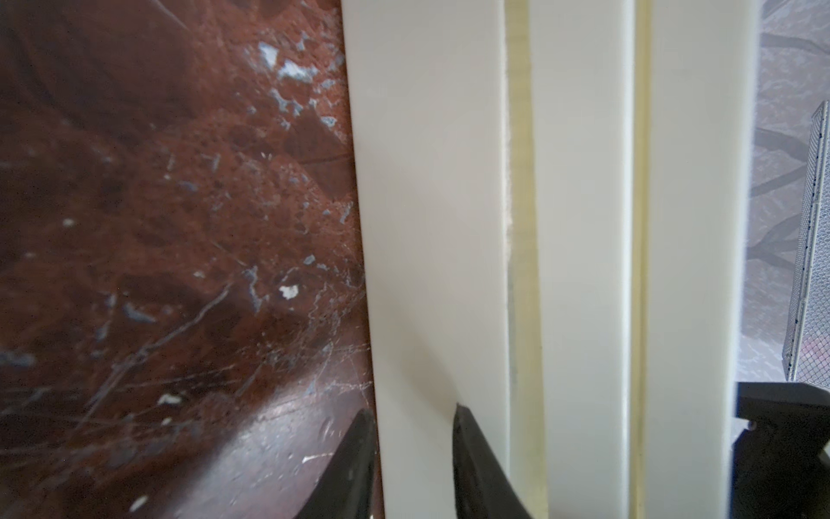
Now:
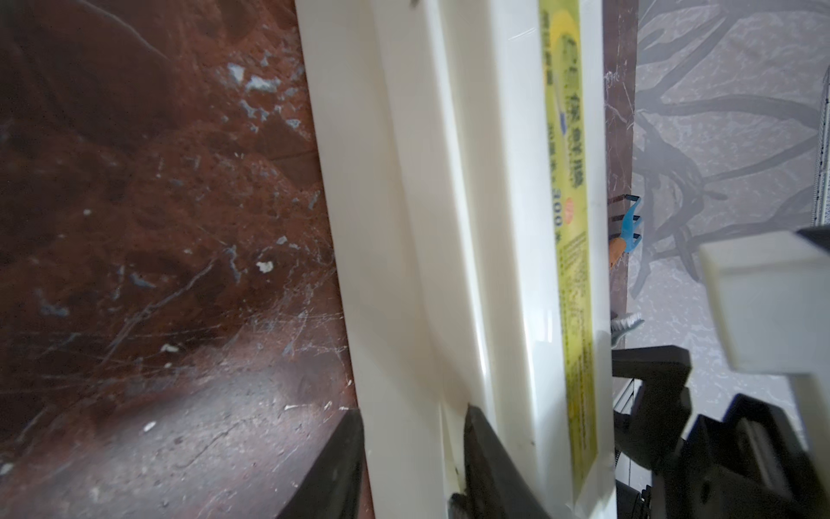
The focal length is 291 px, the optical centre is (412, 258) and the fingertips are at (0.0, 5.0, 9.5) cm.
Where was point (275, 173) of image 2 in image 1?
[305, 179]
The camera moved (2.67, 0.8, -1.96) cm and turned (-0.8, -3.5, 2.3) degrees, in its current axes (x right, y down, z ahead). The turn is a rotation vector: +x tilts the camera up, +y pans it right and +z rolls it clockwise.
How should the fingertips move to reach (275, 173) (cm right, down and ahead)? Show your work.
Same point in image 1: (305, 179)
Lens distortion: small
With the camera's turn undone = (305, 179) rotated by (0.8, 3.5, -2.3) degrees = (321, 180)
Disparity in x = 321 - 275 = 46 px
Pixels from centre = 321 - 412 = -91 px
Depth = (focal length · move right - pixels from centre · move ahead) / disparity = (291 · 2.67 - (-91) · (-1.96)) / 46 = (776.97 - 178.36) / 46 = 598.61 / 46 = 13.0 cm
Right of the camera ≈ -6.2 cm
Down from the camera ≈ -3.5 cm
From the fingertips = (right, down, depth) - fingertips = (-6.2, -3.5, 13.0) - (0.0, 5.0, 9.5) = (-6.2, -8.5, 3.5) cm
Would the fingertips close on that exact spot? no
